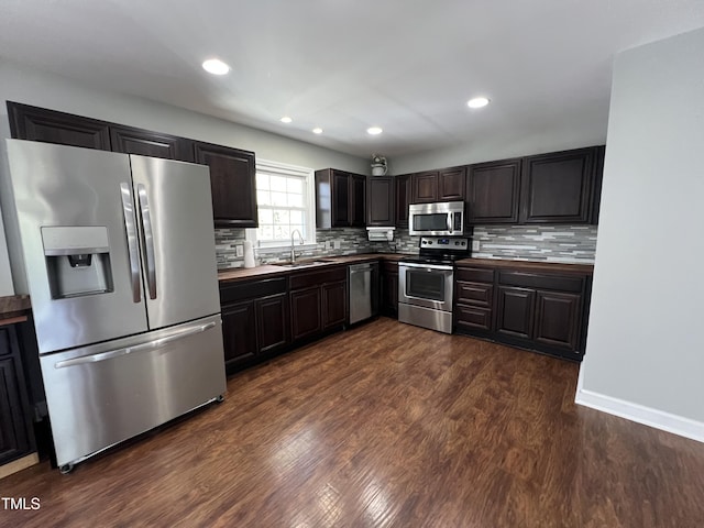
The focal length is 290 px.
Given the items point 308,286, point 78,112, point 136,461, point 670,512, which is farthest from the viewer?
point 308,286

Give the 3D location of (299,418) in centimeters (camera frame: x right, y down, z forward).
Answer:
(-38, 112, 211)

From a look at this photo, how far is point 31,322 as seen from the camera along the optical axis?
198cm

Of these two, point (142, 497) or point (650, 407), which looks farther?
point (650, 407)

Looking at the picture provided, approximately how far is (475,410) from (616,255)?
1483 millimetres

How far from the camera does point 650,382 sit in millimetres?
2008

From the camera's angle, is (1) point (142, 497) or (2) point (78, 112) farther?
(2) point (78, 112)

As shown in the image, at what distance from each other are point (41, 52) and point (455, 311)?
4207 millimetres

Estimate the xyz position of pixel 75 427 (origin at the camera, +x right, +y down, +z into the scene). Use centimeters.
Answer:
(-157, 93, 165)

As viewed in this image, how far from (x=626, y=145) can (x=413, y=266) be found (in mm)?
2377

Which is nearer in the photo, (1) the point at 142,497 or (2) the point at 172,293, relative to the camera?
(1) the point at 142,497

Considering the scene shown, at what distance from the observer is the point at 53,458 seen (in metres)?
1.73

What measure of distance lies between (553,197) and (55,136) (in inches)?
173

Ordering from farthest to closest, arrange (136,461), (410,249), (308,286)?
(410,249) > (308,286) > (136,461)

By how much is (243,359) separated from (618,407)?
9.95ft

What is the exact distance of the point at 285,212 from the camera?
12.6 ft

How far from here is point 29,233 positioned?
1.48 meters

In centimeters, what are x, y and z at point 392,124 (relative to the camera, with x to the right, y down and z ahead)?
(45, -156, 327)

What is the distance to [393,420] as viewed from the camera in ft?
6.79

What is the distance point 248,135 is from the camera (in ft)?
10.7

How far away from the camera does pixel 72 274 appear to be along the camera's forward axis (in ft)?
5.48

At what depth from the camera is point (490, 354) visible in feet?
10.2

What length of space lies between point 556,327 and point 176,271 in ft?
11.5
